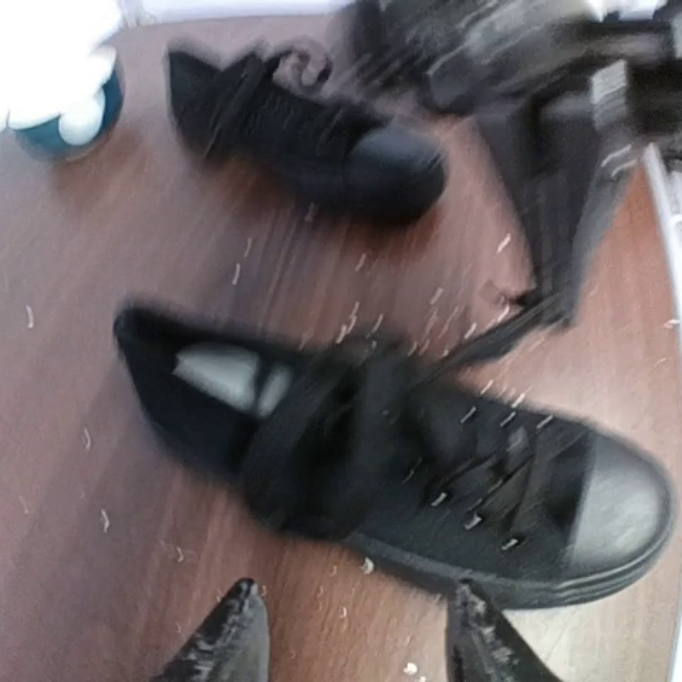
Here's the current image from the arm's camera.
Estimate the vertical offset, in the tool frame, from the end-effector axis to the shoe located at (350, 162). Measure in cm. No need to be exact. up by 8 cm
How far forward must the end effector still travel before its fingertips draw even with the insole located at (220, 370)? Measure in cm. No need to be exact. 11 cm
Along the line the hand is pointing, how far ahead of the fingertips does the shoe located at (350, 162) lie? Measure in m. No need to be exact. 0.23 m
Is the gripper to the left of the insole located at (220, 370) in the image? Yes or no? no
